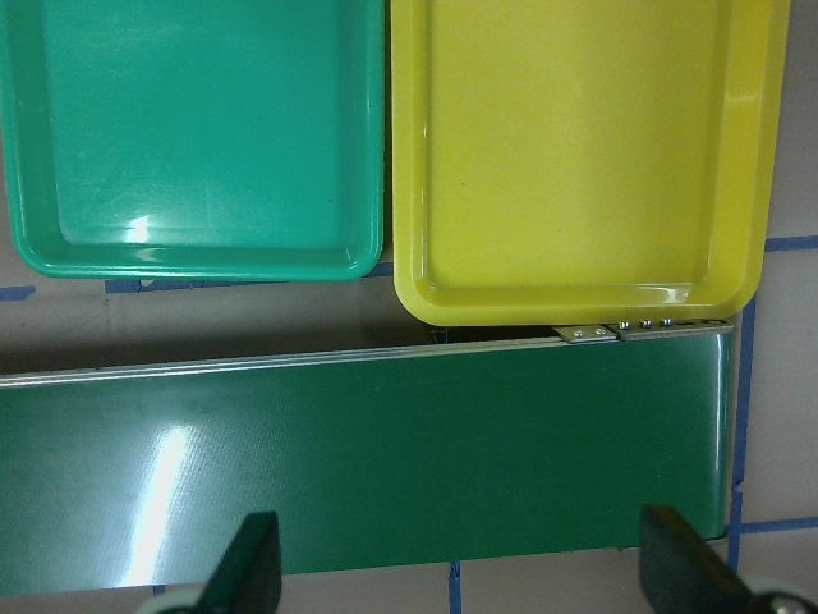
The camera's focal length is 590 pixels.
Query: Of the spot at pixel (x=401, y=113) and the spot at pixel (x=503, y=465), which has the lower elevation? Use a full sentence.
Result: Of the spot at pixel (x=401, y=113) and the spot at pixel (x=503, y=465), the spot at pixel (x=401, y=113) is lower.
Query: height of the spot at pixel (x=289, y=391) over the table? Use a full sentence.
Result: Measured up from the table, the spot at pixel (x=289, y=391) is at 7.1 centimeters.
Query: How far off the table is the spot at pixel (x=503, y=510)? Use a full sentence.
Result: The spot at pixel (x=503, y=510) is 7.2 centimeters above the table.
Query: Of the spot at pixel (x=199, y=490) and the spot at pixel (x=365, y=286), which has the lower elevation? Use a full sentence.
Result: Of the spot at pixel (x=199, y=490) and the spot at pixel (x=365, y=286), the spot at pixel (x=365, y=286) is lower.
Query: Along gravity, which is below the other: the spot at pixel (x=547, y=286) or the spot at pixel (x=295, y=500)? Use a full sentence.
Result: Of the spot at pixel (x=547, y=286) and the spot at pixel (x=295, y=500), the spot at pixel (x=547, y=286) is lower.
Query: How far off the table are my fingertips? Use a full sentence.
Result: To bring its tips level with the table, the hand must descend 29.7 centimeters.
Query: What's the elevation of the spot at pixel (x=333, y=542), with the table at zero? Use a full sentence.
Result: Measured up from the table, the spot at pixel (x=333, y=542) is at 7.2 centimeters.
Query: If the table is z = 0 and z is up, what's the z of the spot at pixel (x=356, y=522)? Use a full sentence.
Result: Relative to the table, the height of the spot at pixel (x=356, y=522) is 7.2 centimeters.
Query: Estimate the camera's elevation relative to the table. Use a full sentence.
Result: The lens's height over the table is 44.2 centimeters.
